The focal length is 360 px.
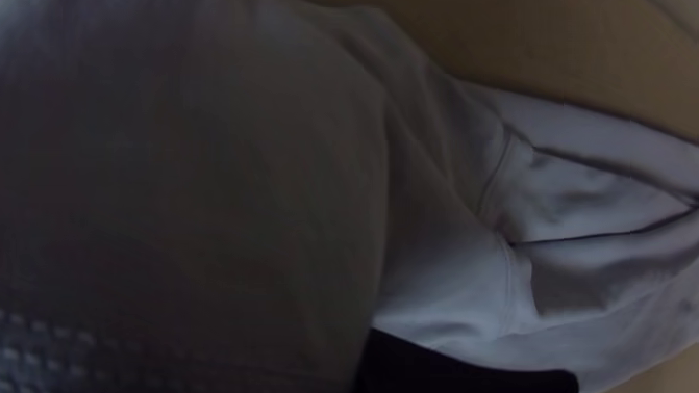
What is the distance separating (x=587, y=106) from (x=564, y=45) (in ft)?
0.16

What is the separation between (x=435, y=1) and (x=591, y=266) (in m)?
0.18

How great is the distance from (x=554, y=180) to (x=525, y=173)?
22 mm

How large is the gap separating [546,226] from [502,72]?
0.10m

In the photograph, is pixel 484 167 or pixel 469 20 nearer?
pixel 484 167

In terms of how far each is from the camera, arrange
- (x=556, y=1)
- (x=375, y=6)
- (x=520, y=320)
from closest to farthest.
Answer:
(x=520, y=320), (x=375, y=6), (x=556, y=1)

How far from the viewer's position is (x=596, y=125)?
191 mm

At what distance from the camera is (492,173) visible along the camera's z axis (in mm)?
173

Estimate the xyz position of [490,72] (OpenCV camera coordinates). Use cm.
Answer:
(8.6, -7.6, 19.8)

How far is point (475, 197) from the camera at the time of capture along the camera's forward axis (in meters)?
0.17

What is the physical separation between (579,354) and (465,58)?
199 millimetres

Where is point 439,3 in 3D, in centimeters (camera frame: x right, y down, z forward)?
(5.8, -12.0, 19.6)

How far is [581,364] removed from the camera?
18.3 cm

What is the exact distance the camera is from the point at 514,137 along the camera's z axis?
175mm

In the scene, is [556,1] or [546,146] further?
[556,1]

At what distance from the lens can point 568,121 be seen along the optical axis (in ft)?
0.61

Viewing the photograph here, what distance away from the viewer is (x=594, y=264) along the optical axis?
7.06 inches

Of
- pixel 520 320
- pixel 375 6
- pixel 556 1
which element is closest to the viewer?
pixel 520 320

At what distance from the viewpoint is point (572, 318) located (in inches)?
6.73

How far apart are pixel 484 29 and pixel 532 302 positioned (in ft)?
0.54

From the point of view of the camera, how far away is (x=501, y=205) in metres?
0.17

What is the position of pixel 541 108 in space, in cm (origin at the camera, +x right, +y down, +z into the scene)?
(11.4, -5.3, 18.7)

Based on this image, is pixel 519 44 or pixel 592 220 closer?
pixel 592 220
